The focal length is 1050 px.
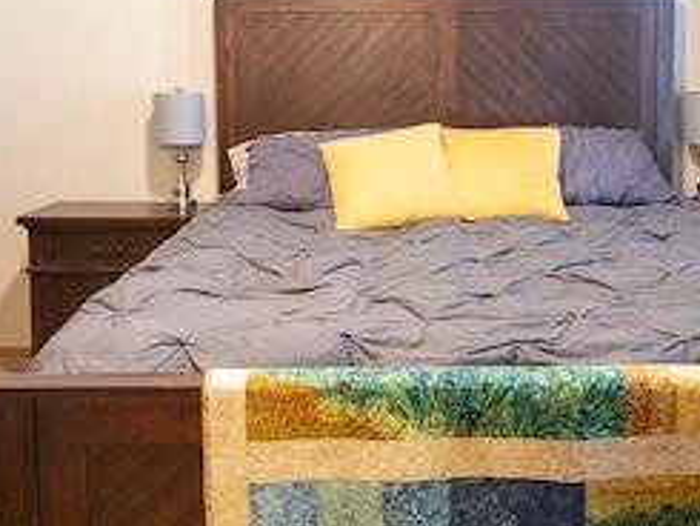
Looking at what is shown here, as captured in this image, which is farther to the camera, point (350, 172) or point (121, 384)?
point (350, 172)

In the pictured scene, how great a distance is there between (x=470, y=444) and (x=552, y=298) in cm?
68

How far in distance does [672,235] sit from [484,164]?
2.50 ft

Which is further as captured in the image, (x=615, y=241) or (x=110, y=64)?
(x=110, y=64)

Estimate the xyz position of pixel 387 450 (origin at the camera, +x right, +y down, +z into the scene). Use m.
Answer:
(0.06, 0.29, 1.67)

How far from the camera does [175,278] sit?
2387 mm

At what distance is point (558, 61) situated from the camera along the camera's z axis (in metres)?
4.15

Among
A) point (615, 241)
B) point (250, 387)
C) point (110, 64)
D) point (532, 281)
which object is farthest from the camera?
point (110, 64)

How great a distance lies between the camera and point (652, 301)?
2.20 metres

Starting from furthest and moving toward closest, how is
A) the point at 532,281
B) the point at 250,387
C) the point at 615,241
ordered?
the point at 615,241 > the point at 532,281 > the point at 250,387

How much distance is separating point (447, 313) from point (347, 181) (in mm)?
1474

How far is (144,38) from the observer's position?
4231mm

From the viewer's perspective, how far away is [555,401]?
166cm

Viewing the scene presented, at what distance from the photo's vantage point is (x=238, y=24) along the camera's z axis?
413 cm

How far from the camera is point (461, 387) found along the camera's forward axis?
1.66 meters

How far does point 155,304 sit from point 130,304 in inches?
2.1

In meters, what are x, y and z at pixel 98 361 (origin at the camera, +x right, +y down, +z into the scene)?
(-0.43, 0.17, 1.78)

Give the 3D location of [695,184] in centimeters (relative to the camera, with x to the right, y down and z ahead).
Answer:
(145, -33, 441)

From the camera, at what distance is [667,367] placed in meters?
1.71

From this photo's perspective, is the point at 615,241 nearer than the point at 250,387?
No

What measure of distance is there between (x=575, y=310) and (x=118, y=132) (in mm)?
2652

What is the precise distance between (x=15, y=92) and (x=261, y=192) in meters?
1.26

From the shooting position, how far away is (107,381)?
5.52ft
